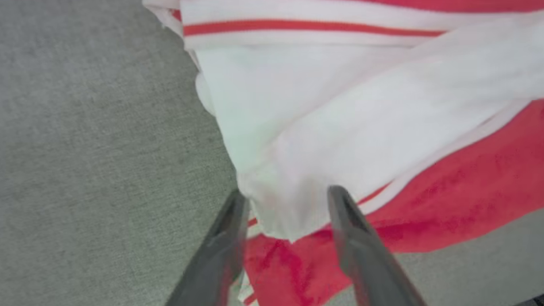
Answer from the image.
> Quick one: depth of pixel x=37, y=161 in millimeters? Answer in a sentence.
The camera is 142 millimeters from pixel x=37, y=161.
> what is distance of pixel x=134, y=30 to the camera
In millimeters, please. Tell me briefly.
Somewhere near 135 millimeters.
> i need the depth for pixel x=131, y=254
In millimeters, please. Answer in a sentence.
It's 155 millimeters away.
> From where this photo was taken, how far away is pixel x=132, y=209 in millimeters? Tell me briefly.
Roughly 151 millimeters from the viewpoint.
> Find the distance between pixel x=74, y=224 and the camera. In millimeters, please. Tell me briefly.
About 150 millimeters.
